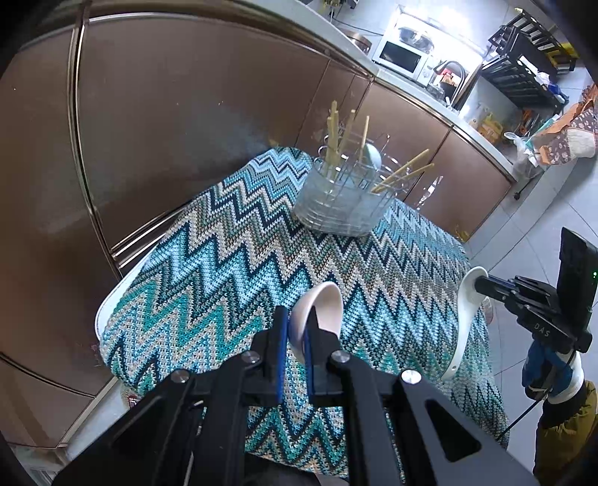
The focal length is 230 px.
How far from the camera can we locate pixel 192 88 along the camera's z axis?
21.3 cm

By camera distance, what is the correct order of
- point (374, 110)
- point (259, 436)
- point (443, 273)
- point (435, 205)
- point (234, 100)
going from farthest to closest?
point (435, 205)
point (374, 110)
point (443, 273)
point (234, 100)
point (259, 436)

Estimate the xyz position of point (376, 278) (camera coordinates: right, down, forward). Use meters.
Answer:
(0.122, 0.040, 0.333)

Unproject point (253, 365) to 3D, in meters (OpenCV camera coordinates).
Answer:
(-0.015, 0.041, 0.074)

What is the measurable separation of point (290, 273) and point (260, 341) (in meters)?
0.20

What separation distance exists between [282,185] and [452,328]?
1.313ft

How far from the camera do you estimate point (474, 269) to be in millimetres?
188

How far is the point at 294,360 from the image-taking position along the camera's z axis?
213mm

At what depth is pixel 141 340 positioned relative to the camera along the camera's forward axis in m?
0.17

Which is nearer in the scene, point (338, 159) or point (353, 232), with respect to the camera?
point (338, 159)

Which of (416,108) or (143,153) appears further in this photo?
(416,108)

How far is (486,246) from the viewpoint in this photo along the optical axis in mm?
847

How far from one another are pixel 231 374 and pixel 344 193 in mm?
274

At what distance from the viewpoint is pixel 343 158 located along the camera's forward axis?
268 millimetres

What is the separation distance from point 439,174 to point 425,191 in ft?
0.42

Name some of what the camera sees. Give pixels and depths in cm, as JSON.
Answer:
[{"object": "white soup spoon", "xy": [468, 303], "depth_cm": 19.3}]

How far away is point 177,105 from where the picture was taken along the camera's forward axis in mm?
213

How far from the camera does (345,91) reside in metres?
0.67
